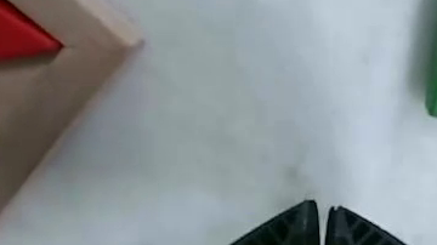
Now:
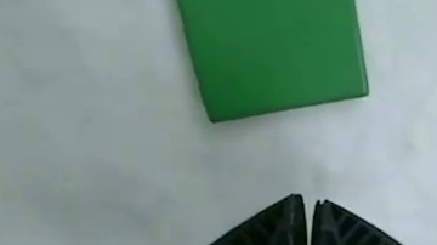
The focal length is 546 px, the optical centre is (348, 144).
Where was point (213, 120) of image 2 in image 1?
[431, 114]
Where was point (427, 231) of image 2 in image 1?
out of view
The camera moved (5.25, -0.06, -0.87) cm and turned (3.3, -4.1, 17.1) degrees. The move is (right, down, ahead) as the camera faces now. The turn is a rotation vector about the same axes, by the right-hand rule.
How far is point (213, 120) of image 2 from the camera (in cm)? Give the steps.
In image 1: (431, 114)
Lens distortion: small
Corrected for the turn = (431, 114) rotated by (-3.3, 4.1, -17.1) degrees = (463, 116)
Parallax in x = 463 - 213 = 250 px
Pixels from centre = 463 - 348 = 115 px
Depth = (focal length * move right - pixels from centre * move ahead) / parallax = (546 * 5.25 - 115 * (-0.87)) / 250 = (2866.5 - (-100.05)) / 250 = 2966.55 / 250 = 11.9 cm
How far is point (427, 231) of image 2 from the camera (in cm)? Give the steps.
In image 1: out of view, so can't triangulate
Depth ≈ 13.7 cm
